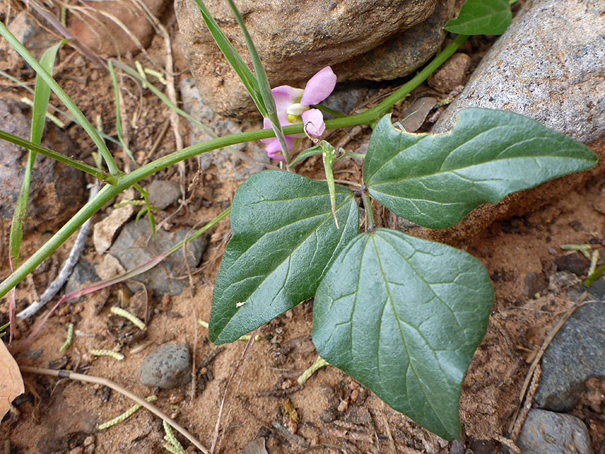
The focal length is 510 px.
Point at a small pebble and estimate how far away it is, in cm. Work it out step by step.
Position in the image: (166, 366)
Edge pixels: (138, 379), (190, 356)
Size in pixels = √((190 - 138)² + (379 - 356)²) = 57 px
Actual size ≈ 1.7 cm
Distance from the camera = focal length × actual size / size in pixels = 510 × 1.7 / 57 = 15.2 cm
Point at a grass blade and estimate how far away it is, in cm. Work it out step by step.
Position in the image: (31, 159)
Edge pixels: (15, 266), (53, 46)
Size in pixels = √((53 - 15)² + (266 - 46)²) = 223 px
Actual size ≈ 6.9 cm
Distance from the camera = focal length × actual size / size in pixels = 510 × 6.9 / 223 = 15.8 cm
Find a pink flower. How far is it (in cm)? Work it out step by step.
Position in the image: (300, 109)
Edge pixels: (267, 154), (330, 67)
Size in pixels = √((330 - 267)² + (154 - 67)²) = 107 px
Actual size ≈ 3.0 cm
Distance from the camera = focal length × actual size / size in pixels = 510 × 3.0 / 107 = 14.3 cm
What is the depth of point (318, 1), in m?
0.14
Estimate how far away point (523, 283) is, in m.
0.16
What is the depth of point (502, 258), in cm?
16.1
